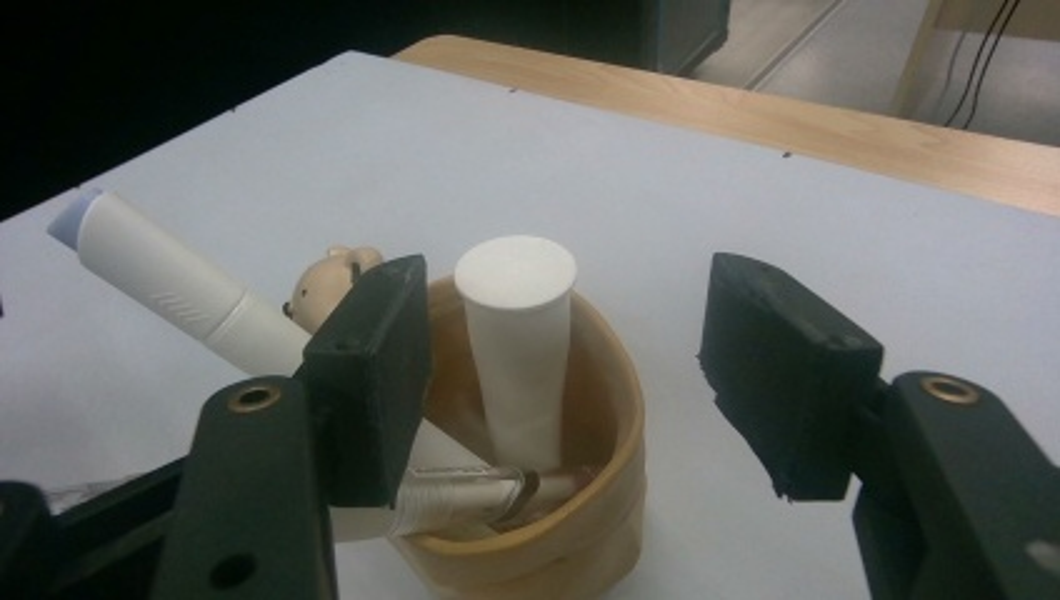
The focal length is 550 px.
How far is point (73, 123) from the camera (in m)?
0.542
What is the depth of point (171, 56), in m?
0.594
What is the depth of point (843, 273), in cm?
23.5
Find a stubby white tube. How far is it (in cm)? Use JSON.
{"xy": [516, 271], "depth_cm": 12.1}
